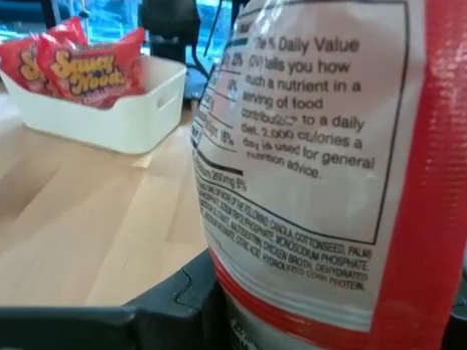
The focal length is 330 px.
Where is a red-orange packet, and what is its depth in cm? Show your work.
Pixel: (94, 71)
Opposite edges: (45, 74), (140, 66)
Span in pixels = sqrt((140 - 45)**2 + (74 - 66)**2) = 95 px
True span ~ 11.3 cm
Distance from the camera = focal length * true span / span in pixels = 330 * 11.3 / 95 = 39.3 cm
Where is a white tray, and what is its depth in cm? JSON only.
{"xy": [125, 129], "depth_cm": 39.2}
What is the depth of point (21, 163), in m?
0.367
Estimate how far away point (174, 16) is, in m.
0.460
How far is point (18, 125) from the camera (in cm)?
42.5
